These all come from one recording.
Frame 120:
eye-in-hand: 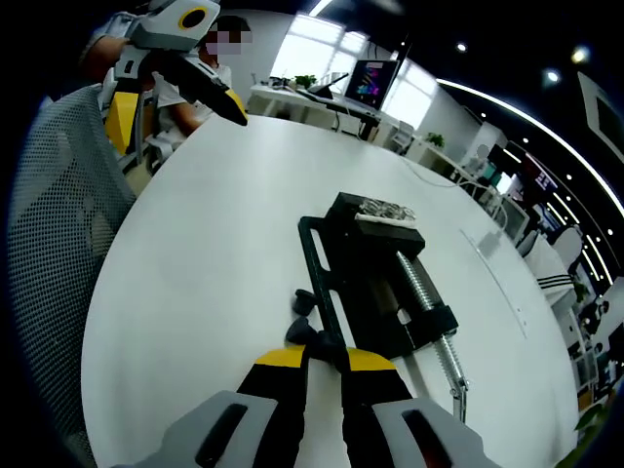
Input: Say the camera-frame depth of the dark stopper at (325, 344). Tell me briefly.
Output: Roughly 11.8 cm from the viewpoint.
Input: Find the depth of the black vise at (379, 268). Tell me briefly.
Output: 16.4 cm or so.
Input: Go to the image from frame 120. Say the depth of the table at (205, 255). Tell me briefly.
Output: It's about 14.3 cm away.
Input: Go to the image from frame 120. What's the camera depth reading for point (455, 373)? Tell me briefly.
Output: Somewhere near 9.9 cm.
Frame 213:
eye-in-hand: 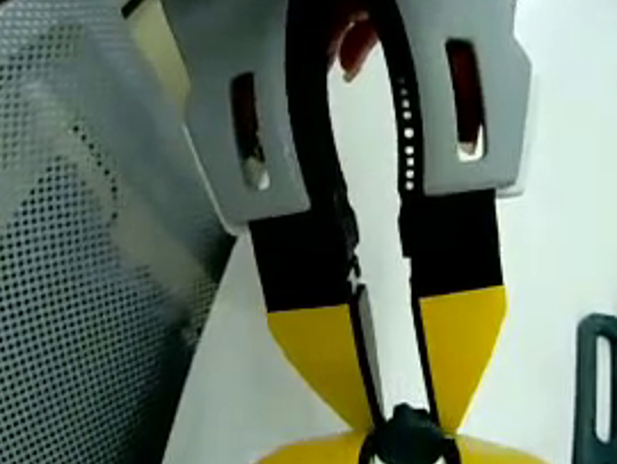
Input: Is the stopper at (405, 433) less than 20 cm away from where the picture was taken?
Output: yes
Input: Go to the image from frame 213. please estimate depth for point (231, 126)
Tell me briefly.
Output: It's 10.7 cm away.
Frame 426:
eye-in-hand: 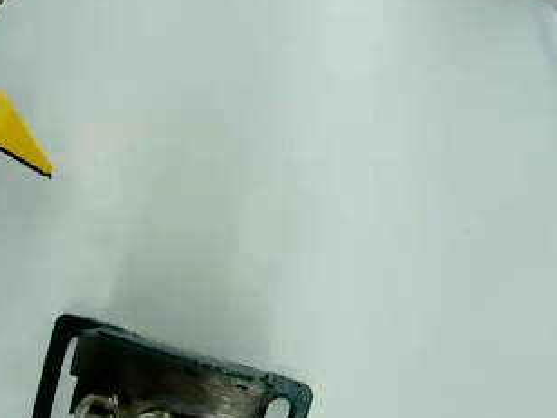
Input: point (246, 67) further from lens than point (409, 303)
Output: yes
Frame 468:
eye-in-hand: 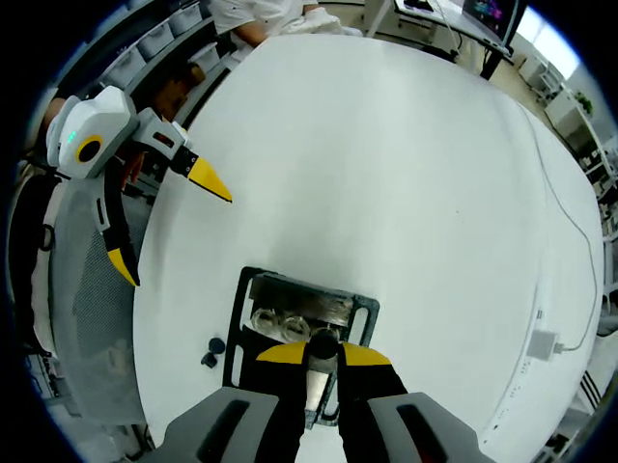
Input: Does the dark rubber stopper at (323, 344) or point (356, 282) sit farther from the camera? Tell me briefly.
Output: Probably point (356, 282).
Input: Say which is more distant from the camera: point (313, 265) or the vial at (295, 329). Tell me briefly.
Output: Farther: point (313, 265)
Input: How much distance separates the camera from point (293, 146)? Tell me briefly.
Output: It's 21.7 cm away.
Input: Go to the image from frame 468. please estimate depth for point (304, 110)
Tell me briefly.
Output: Looks like 22.6 cm.
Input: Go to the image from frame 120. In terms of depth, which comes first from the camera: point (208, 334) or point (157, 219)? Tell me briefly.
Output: Point (208, 334), by the look of it.
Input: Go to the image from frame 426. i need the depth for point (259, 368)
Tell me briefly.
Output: Somewhere near 17.8 cm.
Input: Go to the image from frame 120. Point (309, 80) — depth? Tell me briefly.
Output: That's 230.5 cm.
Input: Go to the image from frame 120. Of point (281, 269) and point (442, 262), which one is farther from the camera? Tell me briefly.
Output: Point (442, 262) is more distant.
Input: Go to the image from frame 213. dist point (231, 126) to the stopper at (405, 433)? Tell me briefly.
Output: Best guess: 8.6 cm.
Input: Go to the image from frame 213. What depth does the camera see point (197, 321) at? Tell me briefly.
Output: Around 27.2 cm.
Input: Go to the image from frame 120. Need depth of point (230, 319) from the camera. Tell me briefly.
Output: Roughly 11.8 cm.
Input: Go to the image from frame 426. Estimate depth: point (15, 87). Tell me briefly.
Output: Roughly 21.7 cm from the viewpoint.
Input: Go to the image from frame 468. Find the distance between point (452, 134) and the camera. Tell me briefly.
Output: 20.8 cm.
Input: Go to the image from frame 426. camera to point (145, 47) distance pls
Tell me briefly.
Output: That's 23.7 cm.
